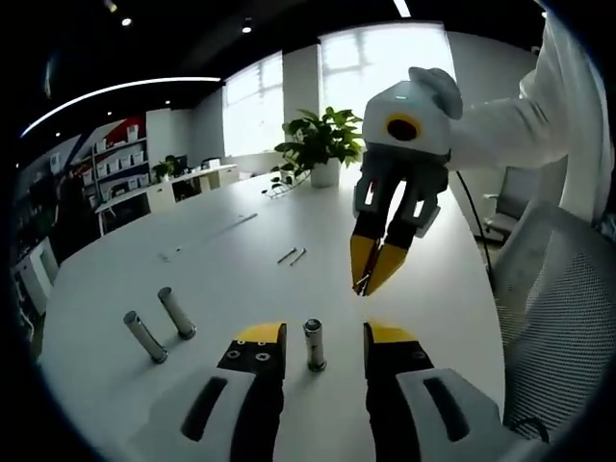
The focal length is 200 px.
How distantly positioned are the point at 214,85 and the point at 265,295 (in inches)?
195.68

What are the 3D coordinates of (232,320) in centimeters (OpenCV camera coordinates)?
(-10.6, 10.3, 21.3)

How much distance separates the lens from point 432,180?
0.505ft

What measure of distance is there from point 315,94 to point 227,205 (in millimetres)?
2431

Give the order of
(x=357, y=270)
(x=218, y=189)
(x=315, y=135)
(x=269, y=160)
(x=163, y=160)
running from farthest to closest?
(x=163, y=160)
(x=269, y=160)
(x=218, y=189)
(x=315, y=135)
(x=357, y=270)

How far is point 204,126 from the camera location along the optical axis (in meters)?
3.707

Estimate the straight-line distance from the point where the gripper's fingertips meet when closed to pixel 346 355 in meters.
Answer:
0.085

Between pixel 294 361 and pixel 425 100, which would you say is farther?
pixel 294 361

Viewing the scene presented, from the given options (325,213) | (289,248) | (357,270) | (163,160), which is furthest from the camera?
(163,160)

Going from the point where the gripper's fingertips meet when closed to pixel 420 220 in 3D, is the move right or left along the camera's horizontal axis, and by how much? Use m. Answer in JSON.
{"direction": "right", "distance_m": 0.076}

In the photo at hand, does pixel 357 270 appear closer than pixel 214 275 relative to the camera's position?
Yes

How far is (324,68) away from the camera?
2128 millimetres

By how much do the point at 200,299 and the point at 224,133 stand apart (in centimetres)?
433.4

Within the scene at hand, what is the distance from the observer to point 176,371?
0.442 feet

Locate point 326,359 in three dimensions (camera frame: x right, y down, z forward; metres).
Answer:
(0.005, 0.120, 0.170)

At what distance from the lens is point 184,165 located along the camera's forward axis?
288.7cm

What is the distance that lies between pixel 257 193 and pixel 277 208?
0.827 ft

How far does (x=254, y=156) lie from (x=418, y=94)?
145.73 inches

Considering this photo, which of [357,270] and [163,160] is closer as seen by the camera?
[357,270]

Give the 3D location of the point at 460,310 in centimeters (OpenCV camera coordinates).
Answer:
(18.0, 9.8, 20.6)

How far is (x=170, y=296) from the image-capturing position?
0.527 feet

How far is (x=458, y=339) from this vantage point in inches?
6.59

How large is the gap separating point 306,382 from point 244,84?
4280 millimetres

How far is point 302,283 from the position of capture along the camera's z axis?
0.281 meters

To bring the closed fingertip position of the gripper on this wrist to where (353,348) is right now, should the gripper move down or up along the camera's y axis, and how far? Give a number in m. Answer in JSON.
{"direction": "down", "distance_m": 0.056}

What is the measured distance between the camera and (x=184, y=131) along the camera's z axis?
3799 mm

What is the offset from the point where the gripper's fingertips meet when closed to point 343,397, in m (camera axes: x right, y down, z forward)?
(0.015, 0.079, 0.016)
